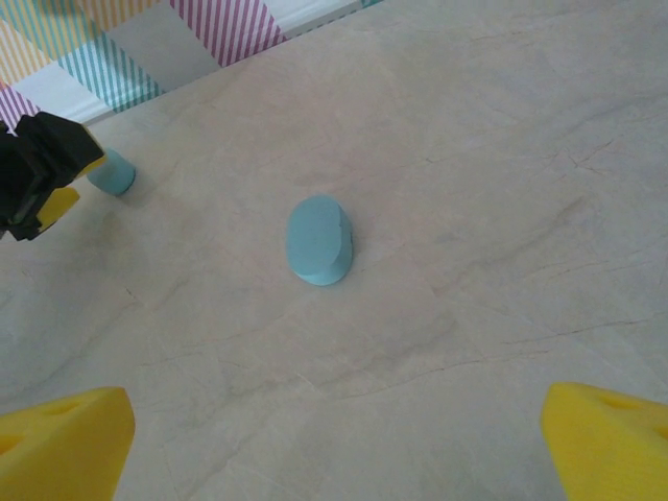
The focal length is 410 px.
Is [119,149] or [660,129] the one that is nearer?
[660,129]

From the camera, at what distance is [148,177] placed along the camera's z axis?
0.423 meters

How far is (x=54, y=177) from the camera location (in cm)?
33.1

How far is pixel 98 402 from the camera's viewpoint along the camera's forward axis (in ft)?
0.269

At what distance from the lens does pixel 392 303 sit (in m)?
0.247

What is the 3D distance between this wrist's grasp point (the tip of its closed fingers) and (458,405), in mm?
139

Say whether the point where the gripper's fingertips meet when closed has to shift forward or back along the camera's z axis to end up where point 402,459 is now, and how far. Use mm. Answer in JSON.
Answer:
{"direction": "forward", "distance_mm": 116}

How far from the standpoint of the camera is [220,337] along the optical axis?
29.3 cm

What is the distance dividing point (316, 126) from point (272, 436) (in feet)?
0.779

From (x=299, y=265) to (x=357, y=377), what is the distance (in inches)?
3.01

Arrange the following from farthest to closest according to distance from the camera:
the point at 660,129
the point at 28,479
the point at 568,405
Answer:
the point at 660,129
the point at 568,405
the point at 28,479

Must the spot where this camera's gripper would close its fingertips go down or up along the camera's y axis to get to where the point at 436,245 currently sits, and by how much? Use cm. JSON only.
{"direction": "up", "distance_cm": 3.9}

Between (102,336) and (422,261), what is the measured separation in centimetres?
28.0

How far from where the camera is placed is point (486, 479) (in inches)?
7.45

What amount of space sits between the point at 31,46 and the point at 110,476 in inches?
21.49

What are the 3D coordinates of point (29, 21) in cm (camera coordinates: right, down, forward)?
(-31.6, -24.4, 43.0)

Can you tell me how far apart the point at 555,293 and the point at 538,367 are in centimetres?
3.9

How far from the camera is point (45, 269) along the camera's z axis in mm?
439

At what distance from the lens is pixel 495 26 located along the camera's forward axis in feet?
0.991

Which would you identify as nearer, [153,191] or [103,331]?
[103,331]

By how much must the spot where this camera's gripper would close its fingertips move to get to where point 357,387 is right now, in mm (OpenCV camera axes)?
(15, 43, 142)

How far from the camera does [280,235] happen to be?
30.9 cm

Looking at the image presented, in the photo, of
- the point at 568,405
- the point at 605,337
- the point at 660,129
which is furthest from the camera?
the point at 660,129

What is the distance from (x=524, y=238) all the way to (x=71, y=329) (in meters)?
0.385

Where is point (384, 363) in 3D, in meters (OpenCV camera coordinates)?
(0.032, 0.064, 0.234)

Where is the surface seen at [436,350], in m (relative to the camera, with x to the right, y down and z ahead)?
(0.059, 0.054, 0.224)

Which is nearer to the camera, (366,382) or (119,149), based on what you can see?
(366,382)
